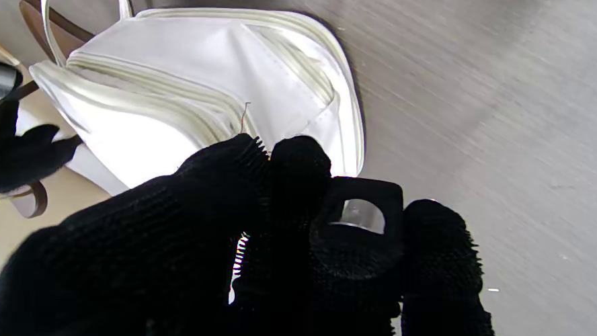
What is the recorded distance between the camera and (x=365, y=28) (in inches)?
7.90

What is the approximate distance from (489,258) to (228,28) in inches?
9.04

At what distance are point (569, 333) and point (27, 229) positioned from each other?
0.658 metres

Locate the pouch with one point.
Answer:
(195,85)

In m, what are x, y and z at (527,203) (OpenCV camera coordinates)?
(0.122, 0.019, 0.222)

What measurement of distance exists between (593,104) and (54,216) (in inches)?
25.68

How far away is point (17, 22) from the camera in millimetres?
547

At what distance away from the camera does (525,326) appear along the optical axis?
0.299 meters

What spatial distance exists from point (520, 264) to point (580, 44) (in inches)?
5.97

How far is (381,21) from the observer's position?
19.3cm

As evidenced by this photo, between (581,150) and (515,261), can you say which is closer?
(581,150)

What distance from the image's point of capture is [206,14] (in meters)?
0.247

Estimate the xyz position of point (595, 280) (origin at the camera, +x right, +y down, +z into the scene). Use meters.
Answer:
(0.163, 0.062, 0.233)

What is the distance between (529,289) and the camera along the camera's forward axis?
26.9cm

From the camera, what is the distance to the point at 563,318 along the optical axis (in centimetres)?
26.9

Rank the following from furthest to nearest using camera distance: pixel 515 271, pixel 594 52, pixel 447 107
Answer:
pixel 515 271 → pixel 447 107 → pixel 594 52

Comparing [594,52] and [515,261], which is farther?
[515,261]

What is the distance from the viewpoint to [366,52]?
21.1 cm
